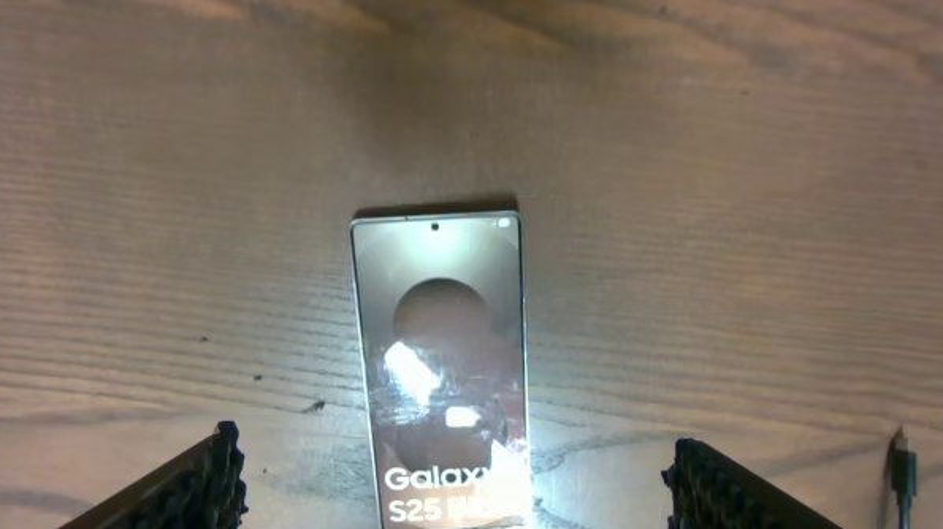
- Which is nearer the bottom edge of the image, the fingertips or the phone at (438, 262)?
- the fingertips
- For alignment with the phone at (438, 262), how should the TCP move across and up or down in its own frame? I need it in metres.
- 0.014 m to the left, then 0.021 m down
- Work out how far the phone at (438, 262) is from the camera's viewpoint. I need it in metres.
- 0.234 m
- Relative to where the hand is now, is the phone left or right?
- left
